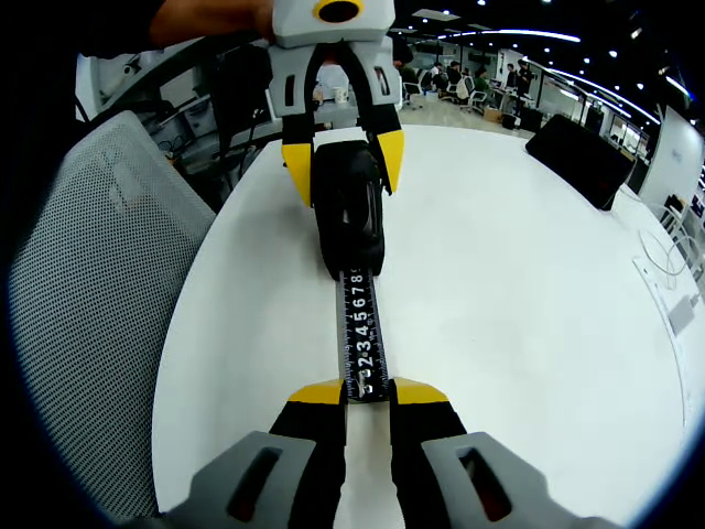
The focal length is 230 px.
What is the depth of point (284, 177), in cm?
29.6
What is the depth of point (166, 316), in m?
0.175
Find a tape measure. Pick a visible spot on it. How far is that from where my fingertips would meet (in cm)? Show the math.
Where the fingertips would meet: at (368, 377), depth: about 12.5 cm
Tape measure: at (364, 347), depth: about 12.8 cm
Ahead = object depth - fingertip depth = 12.8 - 12.5 = 0.3 cm
Right of the fingertips: about -0.2 cm
Down from the fingertips: about -1.8 cm
Distance = sqrt(ahead^2 + right^2 + down^2) = sqrt(0.3^2 + (-0.2)^2 + (-1.8)^2) = 1.8 cm
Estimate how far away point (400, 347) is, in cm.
13.9
